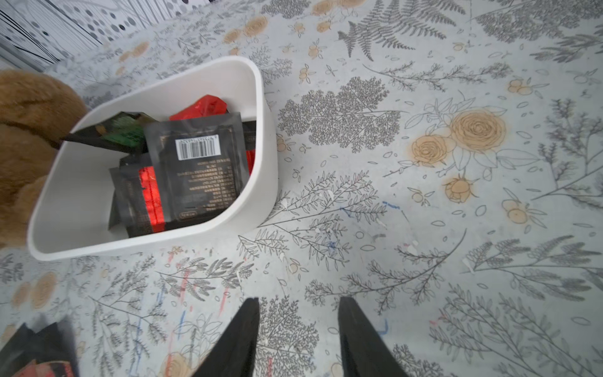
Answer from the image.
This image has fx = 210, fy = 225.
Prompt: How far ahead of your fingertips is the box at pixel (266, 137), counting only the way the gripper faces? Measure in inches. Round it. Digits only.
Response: 4

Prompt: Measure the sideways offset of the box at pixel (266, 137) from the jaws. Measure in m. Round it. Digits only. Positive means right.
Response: -0.03

